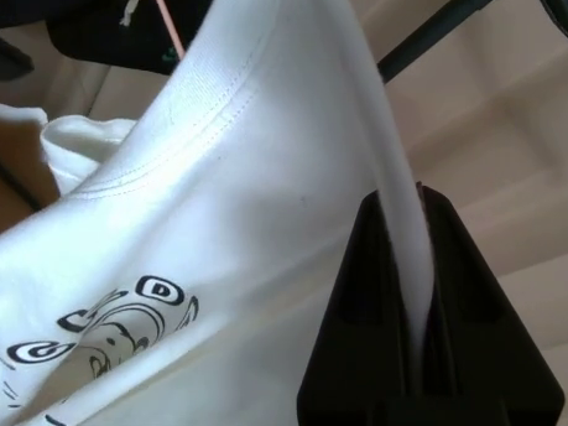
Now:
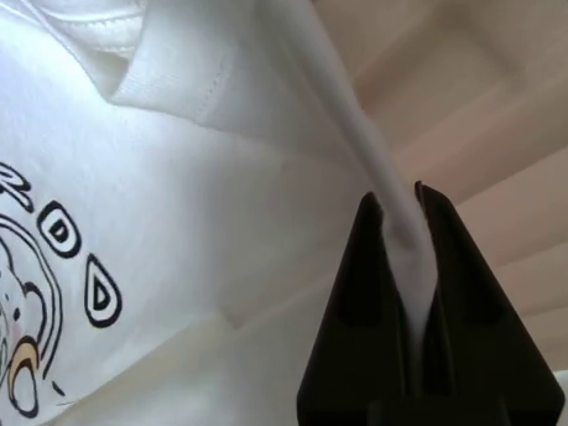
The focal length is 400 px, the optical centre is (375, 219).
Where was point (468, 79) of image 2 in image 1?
[511, 166]
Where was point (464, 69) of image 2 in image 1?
[509, 157]
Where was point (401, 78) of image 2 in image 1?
[450, 155]
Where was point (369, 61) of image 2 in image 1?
[423, 136]
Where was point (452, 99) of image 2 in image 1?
[494, 181]
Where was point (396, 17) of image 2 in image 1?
[455, 104]
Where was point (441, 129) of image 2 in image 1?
[479, 206]
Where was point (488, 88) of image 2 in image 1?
[529, 176]
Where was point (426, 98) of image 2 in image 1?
[470, 176]
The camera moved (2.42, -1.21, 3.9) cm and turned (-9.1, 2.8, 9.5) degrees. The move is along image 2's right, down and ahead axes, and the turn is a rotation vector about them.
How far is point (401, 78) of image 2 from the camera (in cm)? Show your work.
Match in image 1: (450, 155)
Lens distortion: small
Without the rotation = (450, 155) rotated by (9.1, -2.8, -9.5) degrees = (415, 78)
Shift in x = 415 - 401 = 14 px
Pixels from centre = 415 - 375 = 40 px
Depth = (focal length · move right - pixels from centre · move ahead) / shift = (400 · 2.42 - 40 · 3.9) / 14 = (968 - 156) / 14 = 812 / 14 = 58.0 cm
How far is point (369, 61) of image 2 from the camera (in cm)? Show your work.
Match in image 1: (423, 136)
Lens distortion: small
Without the rotation = (423, 136) rotated by (9.1, -2.8, -9.5) degrees = (385, 62)
Shift in x = 385 - 369 = 16 px
Pixels from centre = 385 - 375 = 10 px
Depth = (focal length · move right - pixels from centre · move ahead) / shift = (400 · 2.42 - 10 · 3.9) / 16 = (968 - 39) / 16 = 929 / 16 = 58.1 cm
